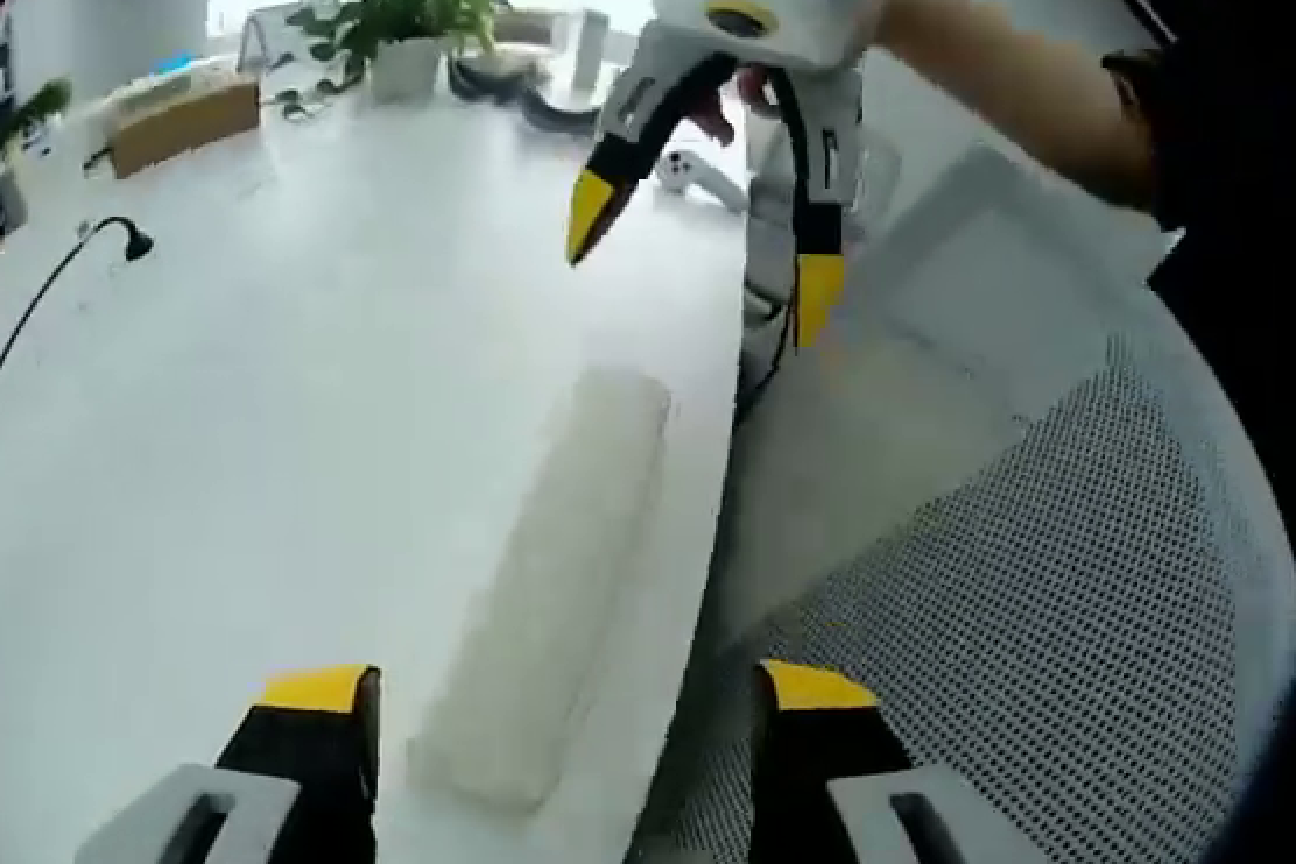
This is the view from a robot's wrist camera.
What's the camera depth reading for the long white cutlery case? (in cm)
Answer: Approximately 23.5 centimeters.
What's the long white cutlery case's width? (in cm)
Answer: Approximately 5.9 centimeters.
